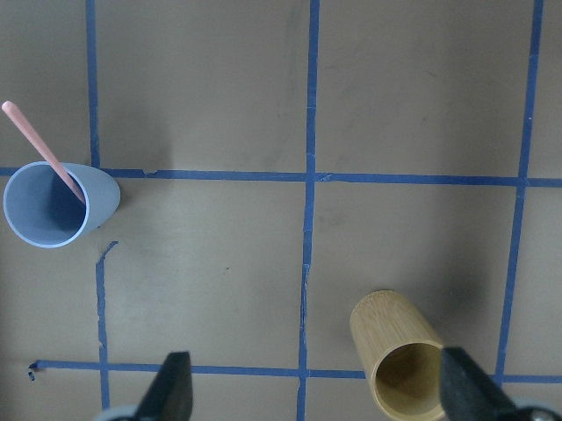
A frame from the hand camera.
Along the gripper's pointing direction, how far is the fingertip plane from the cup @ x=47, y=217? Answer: 0.259 m.
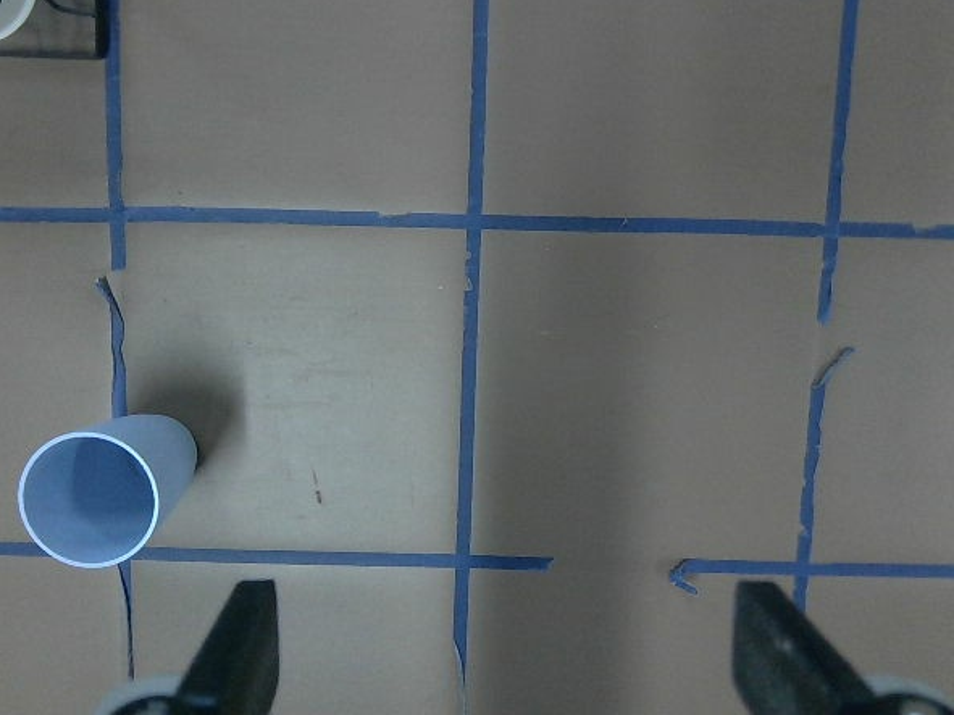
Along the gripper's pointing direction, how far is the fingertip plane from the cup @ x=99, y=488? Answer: 0.321 m.
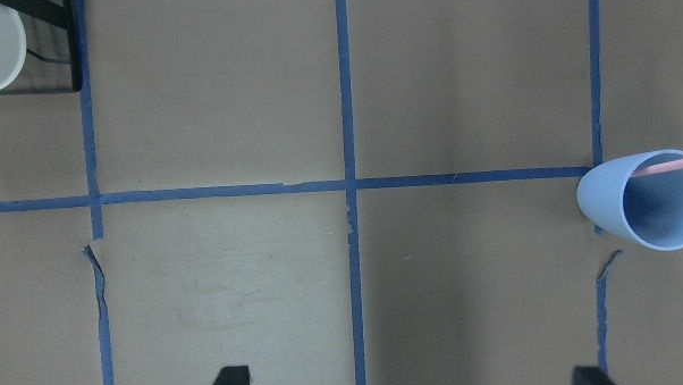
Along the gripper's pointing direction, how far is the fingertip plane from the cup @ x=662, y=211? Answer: 0.307 m.
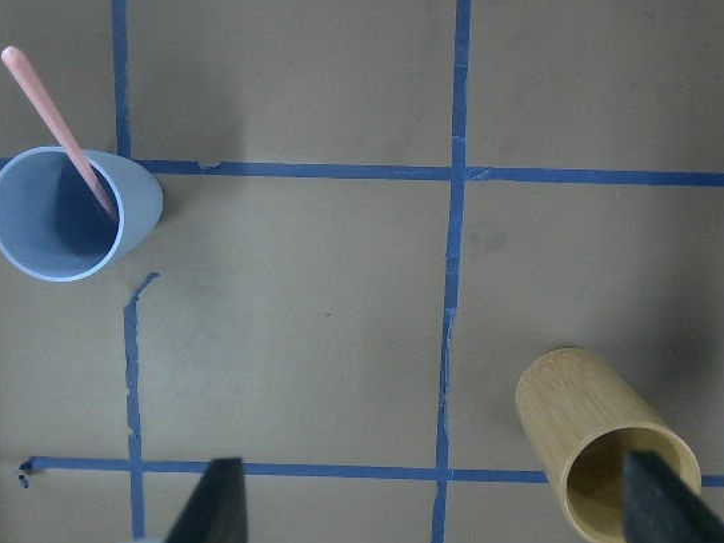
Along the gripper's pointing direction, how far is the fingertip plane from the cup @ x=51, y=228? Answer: 0.251 m.
